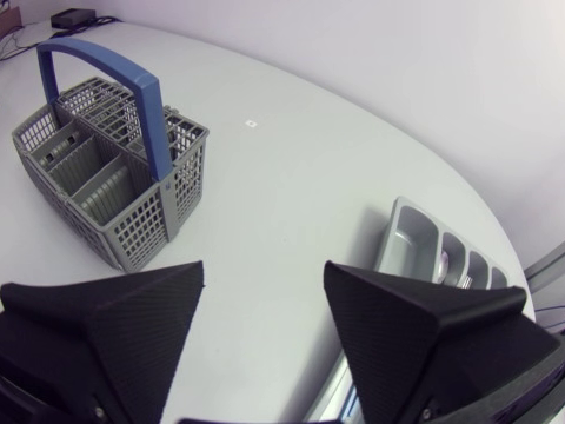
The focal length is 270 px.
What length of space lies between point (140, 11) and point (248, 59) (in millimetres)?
486

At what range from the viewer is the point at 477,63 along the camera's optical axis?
0.41 m

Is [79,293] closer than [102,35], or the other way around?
[79,293]

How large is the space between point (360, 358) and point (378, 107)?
2.156 ft

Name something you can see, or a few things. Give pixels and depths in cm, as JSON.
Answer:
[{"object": "basket", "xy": [138, 230], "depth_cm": 21.9}, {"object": "organizer tray", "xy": [419, 240], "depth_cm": 38.5}]

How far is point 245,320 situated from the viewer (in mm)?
276

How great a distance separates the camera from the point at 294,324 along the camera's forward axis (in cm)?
28.8

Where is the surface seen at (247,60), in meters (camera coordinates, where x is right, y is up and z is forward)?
(-0.087, 0.397, 0.619)

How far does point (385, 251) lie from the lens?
0.31 m

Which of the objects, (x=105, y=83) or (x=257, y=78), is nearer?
(x=105, y=83)

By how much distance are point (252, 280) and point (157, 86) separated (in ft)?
0.76

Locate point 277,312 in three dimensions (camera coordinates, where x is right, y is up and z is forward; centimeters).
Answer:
(-0.5, -11.5, 29.1)

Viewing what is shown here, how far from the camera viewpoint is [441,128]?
56.8 centimetres

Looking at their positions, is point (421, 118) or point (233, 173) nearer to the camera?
point (233, 173)

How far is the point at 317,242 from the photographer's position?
35.9cm

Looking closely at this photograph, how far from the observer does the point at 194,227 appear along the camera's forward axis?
0.32 meters

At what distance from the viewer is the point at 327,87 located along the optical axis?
0.63 metres

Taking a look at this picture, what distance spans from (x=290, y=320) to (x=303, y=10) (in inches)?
25.26
